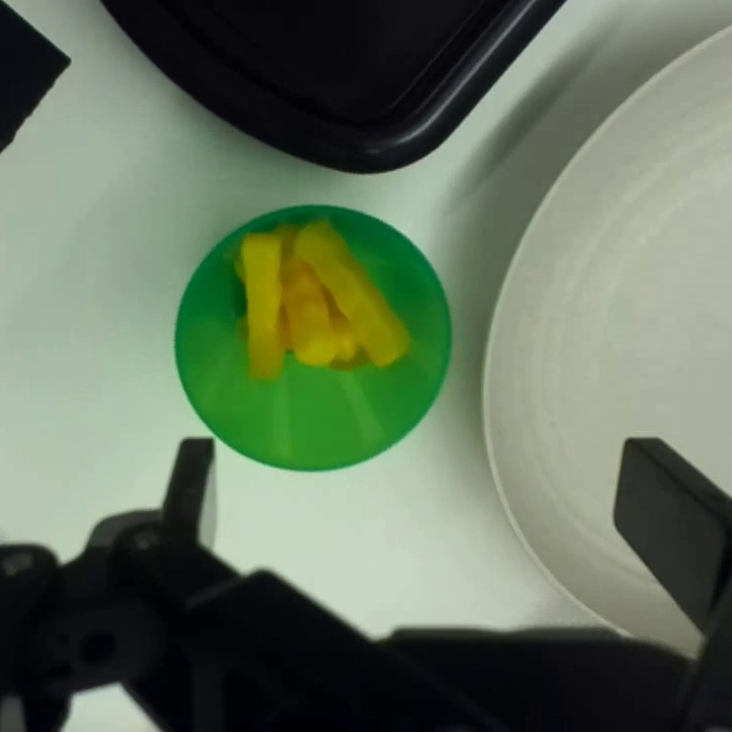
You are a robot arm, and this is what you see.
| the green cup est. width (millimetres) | 82 |
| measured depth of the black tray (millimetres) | 260 |
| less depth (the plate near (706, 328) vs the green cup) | green cup |
